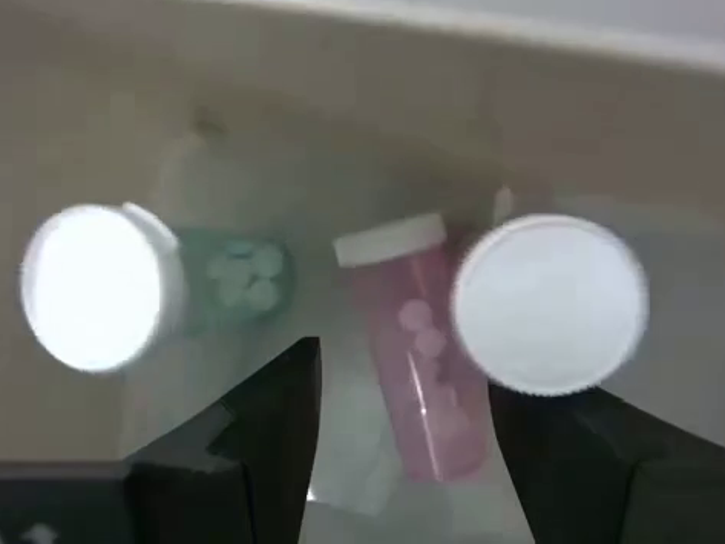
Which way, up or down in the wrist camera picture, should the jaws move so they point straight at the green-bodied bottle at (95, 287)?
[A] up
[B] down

A

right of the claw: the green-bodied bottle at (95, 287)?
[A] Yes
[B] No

B

